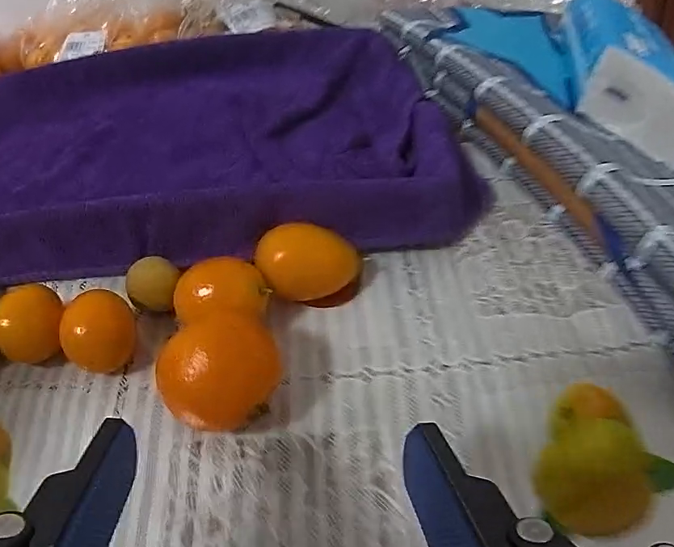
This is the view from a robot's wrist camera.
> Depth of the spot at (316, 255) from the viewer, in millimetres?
194
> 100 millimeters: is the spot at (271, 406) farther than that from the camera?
yes
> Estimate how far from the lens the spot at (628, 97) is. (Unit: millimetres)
260
